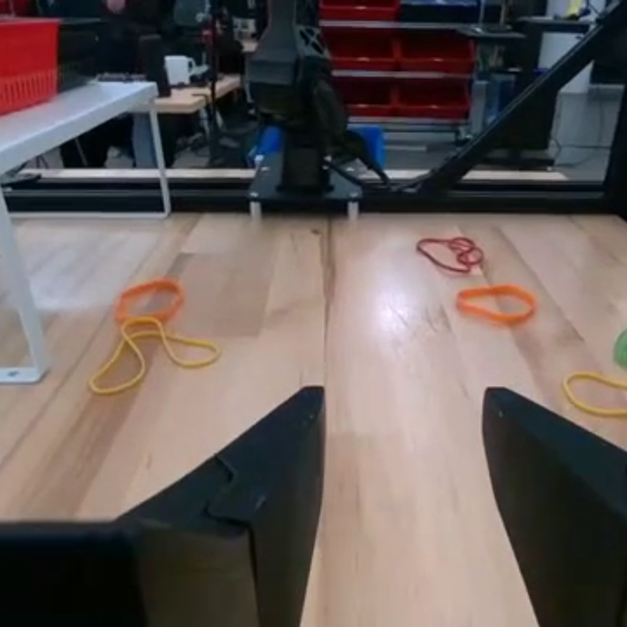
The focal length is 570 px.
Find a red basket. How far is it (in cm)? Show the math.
Pixel: (431, 98)
Opposite edges: (397, 100), (469, 100)
Size in pixels = 469 - 397 = 72 px
True size: about 46.7 cm
Distance from the camera = focal length * true size / size in pixels = 570 * 46.7 / 72 = 369.7 cm
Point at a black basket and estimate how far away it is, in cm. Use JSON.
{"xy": [79, 32], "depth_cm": 48.1}
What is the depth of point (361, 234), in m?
0.576
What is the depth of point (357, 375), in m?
0.360
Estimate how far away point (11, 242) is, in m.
0.312
